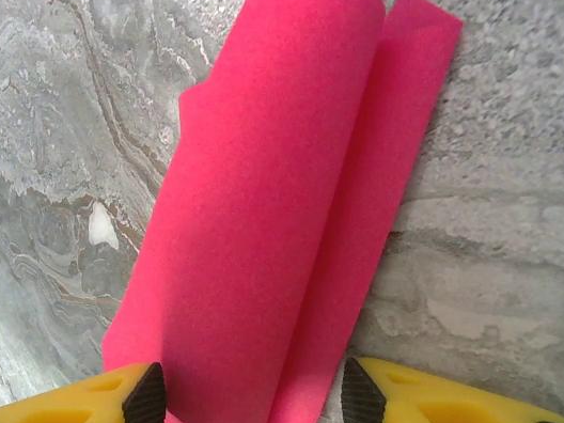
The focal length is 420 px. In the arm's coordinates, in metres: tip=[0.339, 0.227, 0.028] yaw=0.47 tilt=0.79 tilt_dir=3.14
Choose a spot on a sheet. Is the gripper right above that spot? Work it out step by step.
Sheet: pixel (270, 212)
Spot straight below the gripper: (255, 380)
Error right in the image ≈ 0.012 m
Error up in the image ≈ 0.039 m
Image right, in the arm's axes = (cos(yaw), sin(yaw)) = (cos(0.47), sin(0.47)) = (0.892, 0.453)
Image up, in the arm's axes = (-sin(yaw), cos(yaw)) = (-0.453, 0.892)
Move = error right × image right + error up × image up = 0.012 × (0.892, 0.453) + 0.039 × (-0.453, 0.892) = (-0.007, 0.040) m
New position = tip + move = (0.339, 0.227) + (-0.007, 0.040) = (0.332, 0.267) m
Length of the move = √((-0.007)² + 0.040²) = 0.041 m
Lined up (within 0.02 m)? 0.041 ≥ 0.02, so no
